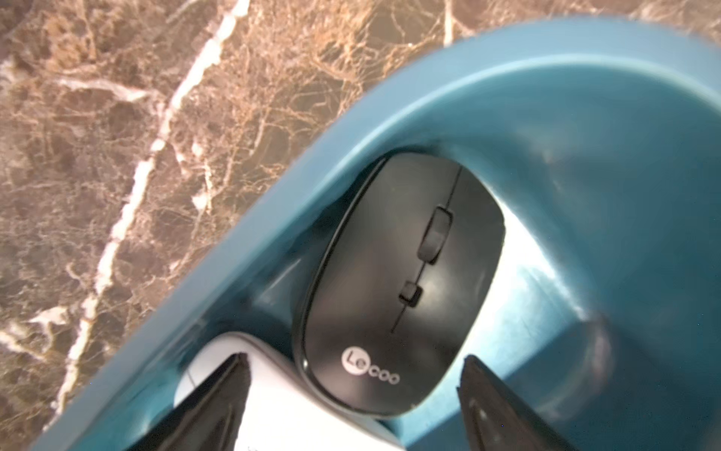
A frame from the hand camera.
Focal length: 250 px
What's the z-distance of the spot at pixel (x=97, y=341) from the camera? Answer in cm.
I'd estimate 11.9 cm.
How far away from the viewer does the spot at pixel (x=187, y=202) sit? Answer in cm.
10.3 cm or so.
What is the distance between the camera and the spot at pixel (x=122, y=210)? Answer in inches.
The camera is 4.1 in from the spot at pixel (x=122, y=210).
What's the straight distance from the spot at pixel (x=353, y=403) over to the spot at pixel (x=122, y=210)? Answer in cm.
~11.5 cm
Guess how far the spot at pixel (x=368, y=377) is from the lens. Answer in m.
0.084 m from the camera.
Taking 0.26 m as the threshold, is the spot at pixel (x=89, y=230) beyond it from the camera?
no
